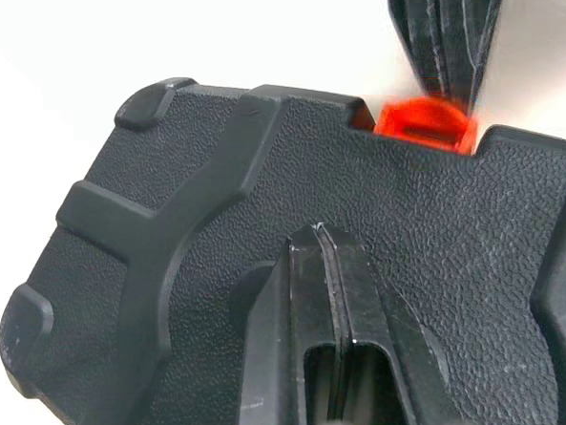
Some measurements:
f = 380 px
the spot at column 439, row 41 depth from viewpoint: 11.2 cm
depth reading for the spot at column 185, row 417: 11.8 cm
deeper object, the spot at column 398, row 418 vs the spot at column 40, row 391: the spot at column 40, row 391
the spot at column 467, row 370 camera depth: 9.3 cm
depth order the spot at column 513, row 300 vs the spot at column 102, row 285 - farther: the spot at column 102, row 285
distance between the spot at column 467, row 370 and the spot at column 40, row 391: 15.3 cm
